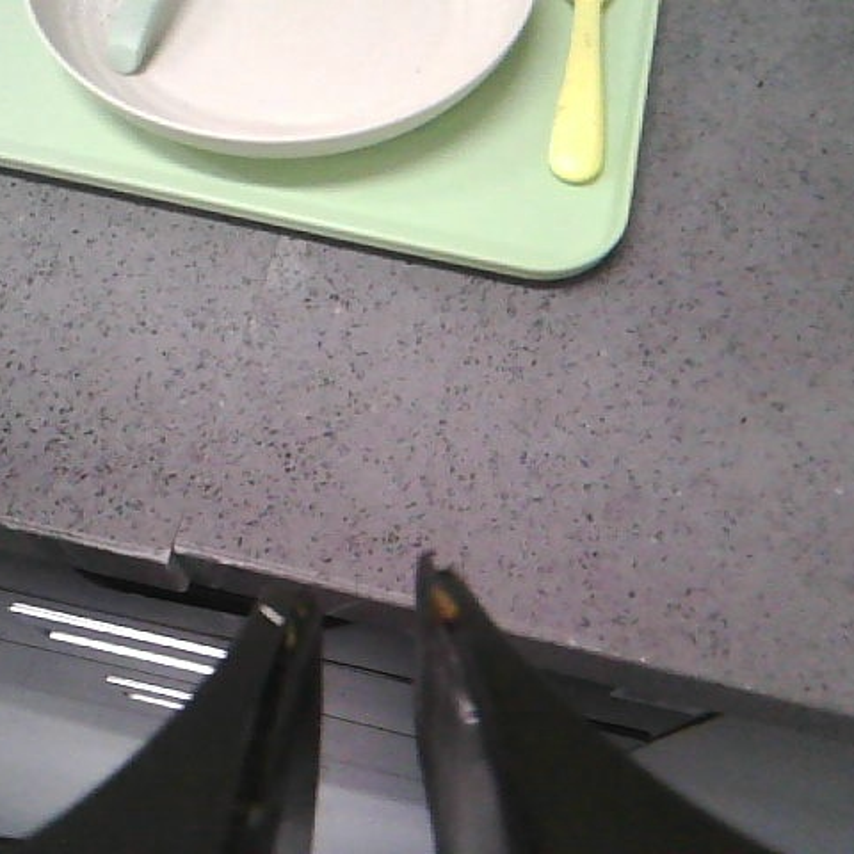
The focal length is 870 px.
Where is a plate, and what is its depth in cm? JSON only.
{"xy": [253, 79], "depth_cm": 38.7}
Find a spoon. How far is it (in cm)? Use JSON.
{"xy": [577, 128], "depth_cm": 37.2}
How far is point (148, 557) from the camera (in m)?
0.294
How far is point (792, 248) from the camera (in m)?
0.350
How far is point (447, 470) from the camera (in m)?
0.307
